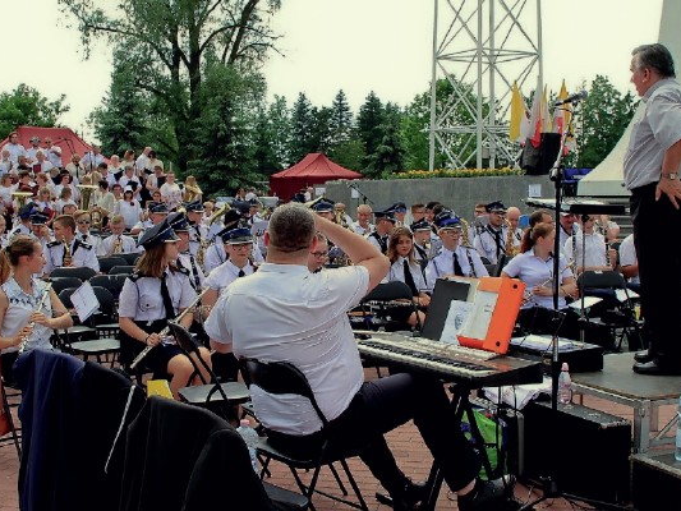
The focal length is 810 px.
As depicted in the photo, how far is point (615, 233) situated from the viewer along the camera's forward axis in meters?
14.1

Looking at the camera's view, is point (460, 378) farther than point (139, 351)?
No

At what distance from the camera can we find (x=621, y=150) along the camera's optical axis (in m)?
21.2

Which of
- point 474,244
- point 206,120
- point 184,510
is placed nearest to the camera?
point 184,510

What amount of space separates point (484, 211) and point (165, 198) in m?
9.55

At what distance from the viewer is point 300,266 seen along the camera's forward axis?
4067 millimetres

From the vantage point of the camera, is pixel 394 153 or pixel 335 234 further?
pixel 394 153

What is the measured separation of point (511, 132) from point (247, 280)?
62.7 ft

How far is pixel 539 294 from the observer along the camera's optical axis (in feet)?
27.6

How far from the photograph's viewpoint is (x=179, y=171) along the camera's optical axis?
38.2 metres

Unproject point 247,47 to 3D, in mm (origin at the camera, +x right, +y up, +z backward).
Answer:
(-3992, 8884, -34448)

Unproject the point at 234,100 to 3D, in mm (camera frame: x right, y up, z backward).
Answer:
(-4477, 6553, -33968)

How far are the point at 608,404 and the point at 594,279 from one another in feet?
9.41

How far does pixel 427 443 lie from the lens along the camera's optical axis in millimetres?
4352

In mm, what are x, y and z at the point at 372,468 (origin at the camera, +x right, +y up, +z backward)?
(192, -1282, -4869)

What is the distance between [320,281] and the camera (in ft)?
13.1

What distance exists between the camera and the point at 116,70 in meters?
33.1

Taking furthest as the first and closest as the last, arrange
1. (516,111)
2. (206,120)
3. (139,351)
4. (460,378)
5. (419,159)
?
(419,159) → (206,120) → (516,111) → (139,351) → (460,378)

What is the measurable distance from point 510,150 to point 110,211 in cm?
1470

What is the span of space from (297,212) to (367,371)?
224 inches

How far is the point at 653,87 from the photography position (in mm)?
5148

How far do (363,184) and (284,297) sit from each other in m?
19.3
